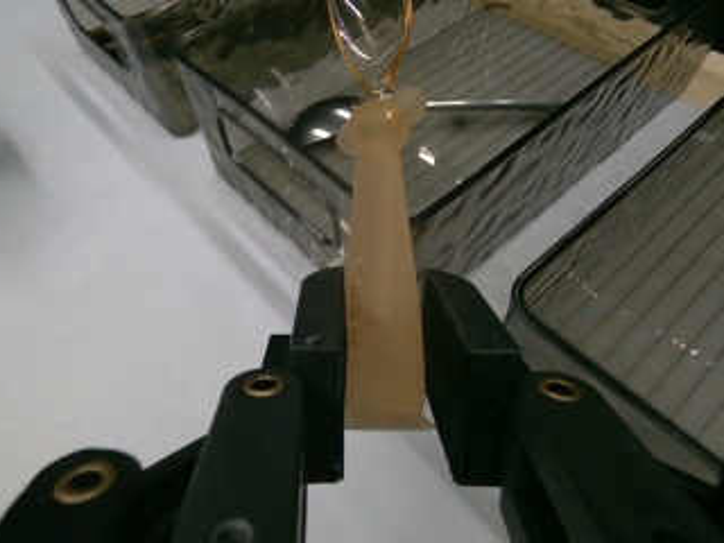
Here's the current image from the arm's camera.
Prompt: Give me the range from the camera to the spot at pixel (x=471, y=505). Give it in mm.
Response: Maybe 179 millimetres.

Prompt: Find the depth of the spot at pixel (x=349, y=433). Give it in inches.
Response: Somewhere near 7.7 inches.

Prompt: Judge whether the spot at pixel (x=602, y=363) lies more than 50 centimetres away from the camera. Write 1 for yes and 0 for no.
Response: 0

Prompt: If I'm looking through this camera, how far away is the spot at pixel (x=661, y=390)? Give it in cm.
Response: Approximately 20.2 centimetres.

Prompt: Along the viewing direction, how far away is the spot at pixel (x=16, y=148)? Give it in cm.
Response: Close to 29.8 centimetres.

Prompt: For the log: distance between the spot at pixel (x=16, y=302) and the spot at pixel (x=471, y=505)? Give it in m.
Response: About 0.228 metres, straight-line.

